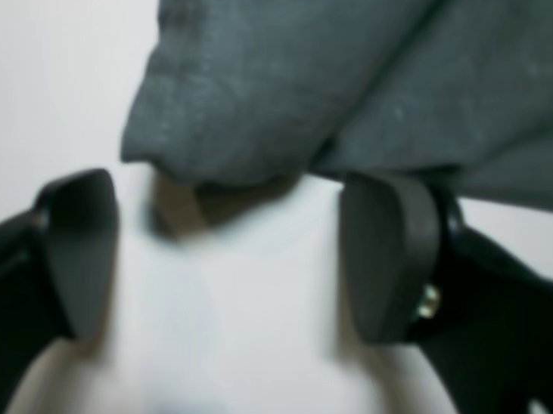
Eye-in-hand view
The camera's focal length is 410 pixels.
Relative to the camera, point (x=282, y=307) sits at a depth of 12.2 cm.
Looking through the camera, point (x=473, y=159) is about 11.1 cm away.
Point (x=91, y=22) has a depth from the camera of 12.6 cm.
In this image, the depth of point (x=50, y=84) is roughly 12.6 cm.
